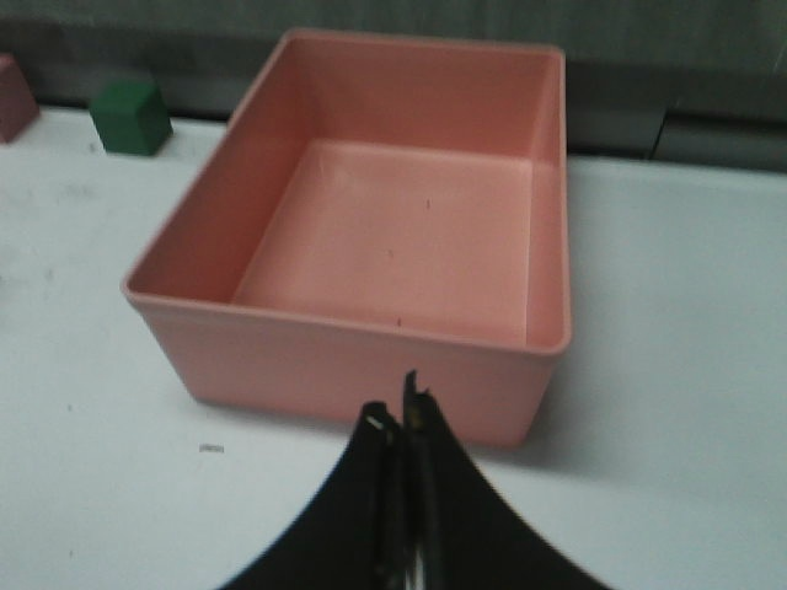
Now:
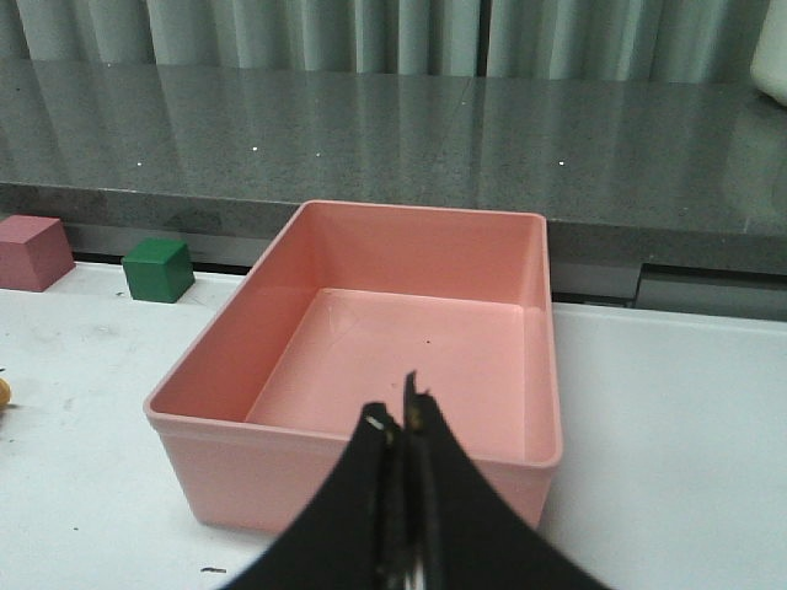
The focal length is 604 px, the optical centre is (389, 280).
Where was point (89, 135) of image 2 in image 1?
out of view
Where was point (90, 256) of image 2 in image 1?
[55, 99]
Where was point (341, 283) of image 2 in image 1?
[333, 134]
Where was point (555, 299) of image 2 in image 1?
[569, 152]
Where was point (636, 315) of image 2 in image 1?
[656, 172]
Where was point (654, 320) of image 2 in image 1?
[674, 172]
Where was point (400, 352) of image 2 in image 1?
[398, 213]
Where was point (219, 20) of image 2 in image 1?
out of view
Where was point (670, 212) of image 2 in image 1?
[707, 47]
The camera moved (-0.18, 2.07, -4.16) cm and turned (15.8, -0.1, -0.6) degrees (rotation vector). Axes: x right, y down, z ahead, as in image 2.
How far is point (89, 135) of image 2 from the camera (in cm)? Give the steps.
Match in image 1: out of view, so can't triangulate
Depth: about 82.6 cm
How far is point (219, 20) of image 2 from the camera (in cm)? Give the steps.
Match in image 1: out of view, so can't triangulate
Depth: about 123.1 cm
